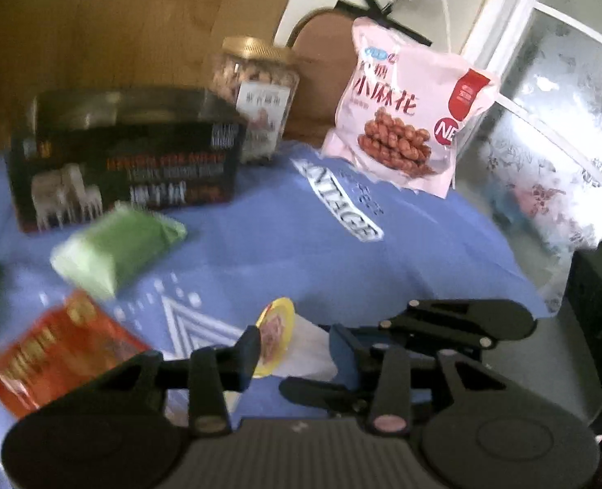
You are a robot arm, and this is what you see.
Question: Give me the range from the camera to the orange packet. A rough figure will do. It may not be in the frame, in which case answer "n/a".
Answer: Maybe 0.11 m.

Question: Is the spot at pixel (384, 352) at a shallower depth than the spot at pixel (303, 278)? Write 1 for yes and 0 for no.
Answer: 1

Question: What is the direct line distance between the open black box at (129, 161) and the spot at pixel (190, 248)? A rough figure will do. It may not be in the frame, in which case answer "n/a".
Answer: Straight line: 0.08 m.

Question: Where in the image do you see a nut jar, and how far from the camera (in metres)? It may not be in the frame, in which case answer "n/a".
Answer: (255, 100), 0.31 m

Question: Has the spot at pixel (74, 71) got more than 0.2 m of space between it and the camera? Write 1 for yes and 0 for no.
Answer: 1

Question: Let me know the depth of the pink snack bag. A rough figure will do. It may not be in the frame, in which case answer "n/a".
Answer: It's 0.38 m away.

